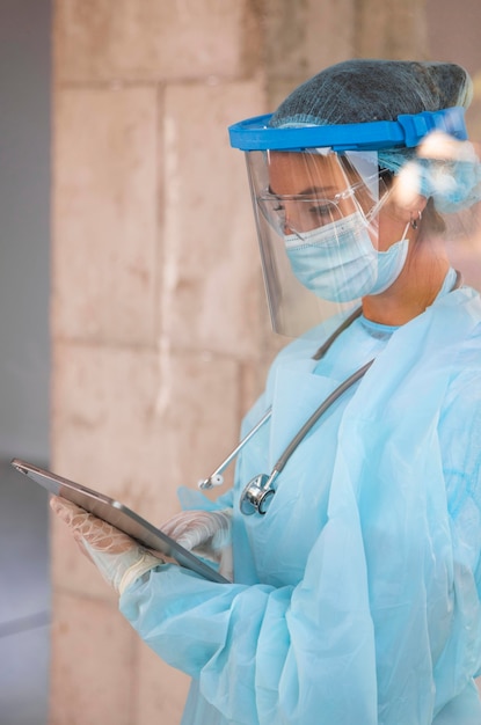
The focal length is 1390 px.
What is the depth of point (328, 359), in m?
1.554
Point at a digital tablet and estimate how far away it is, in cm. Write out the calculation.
Location: (118, 517)
Edges: (14, 459), (227, 581)
Apparent size = √((227 - 14)² + (581 - 459)²) = 245 px
Physical size ≈ 24.2 cm
Distance = focal length · physical size / apparent size = 1390 · 24.2 / 245 = 137.3 cm
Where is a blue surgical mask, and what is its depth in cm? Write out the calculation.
Location: (344, 260)
Edges: (288, 256), (403, 264)
Apparent size = √((403 - 288)² + (264 - 256)²) = 115 px
Physical size ≈ 11.8 cm
Distance = focal length · physical size / apparent size = 1390 · 11.8 / 115 = 142.6 cm
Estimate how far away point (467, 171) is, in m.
1.405
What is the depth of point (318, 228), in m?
1.412
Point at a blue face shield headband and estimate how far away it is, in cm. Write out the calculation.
Location: (349, 132)
Edges: (231, 139), (465, 125)
Apparent size = √((465 - 231)² + (139 - 125)²) = 234 px
Physical size ≈ 23.1 cm
Distance = focal length · physical size / apparent size = 1390 · 23.1 / 234 = 137.2 cm
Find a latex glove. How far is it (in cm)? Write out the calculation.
Location: (107, 546)
Edges: (51, 499), (141, 575)
Apparent size = √((141 - 51)² + (575 - 499)²) = 118 px
Physical size ≈ 12.2 cm
Distance = focal length · physical size / apparent size = 1390 · 12.2 / 118 = 143.7 cm
